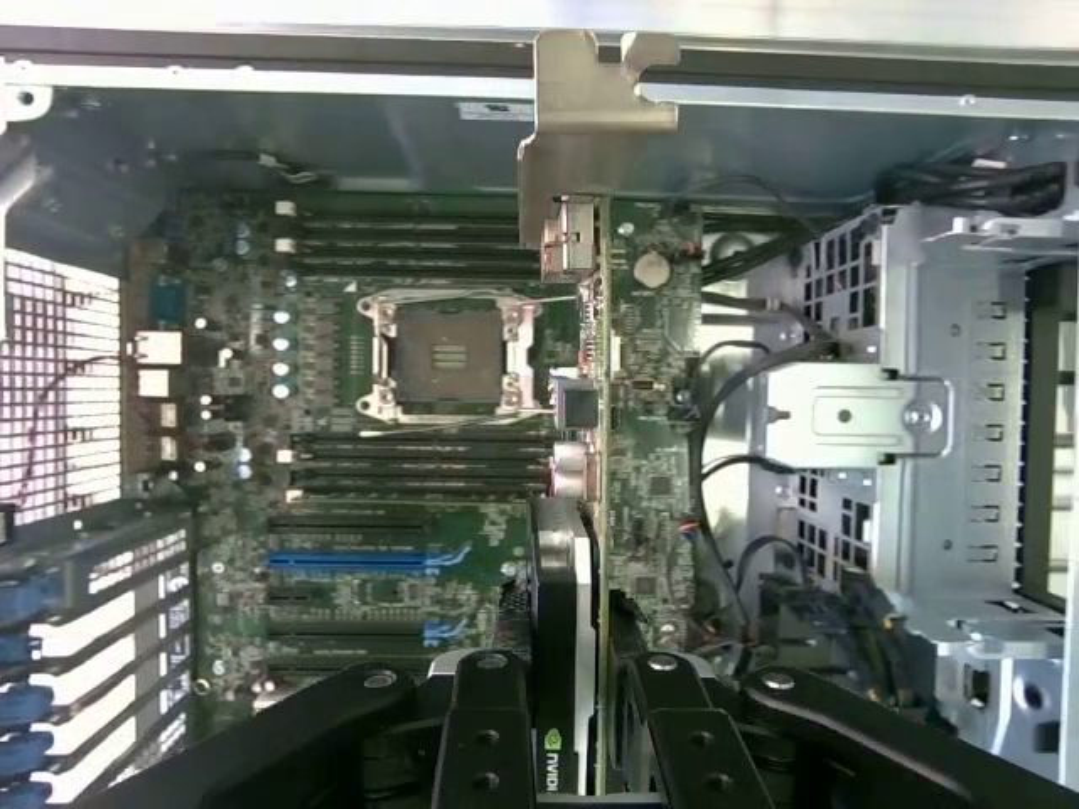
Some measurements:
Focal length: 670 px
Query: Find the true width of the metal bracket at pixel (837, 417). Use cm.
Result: about 4.7 centimeters
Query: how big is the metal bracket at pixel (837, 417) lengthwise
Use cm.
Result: about 8.7 centimeters
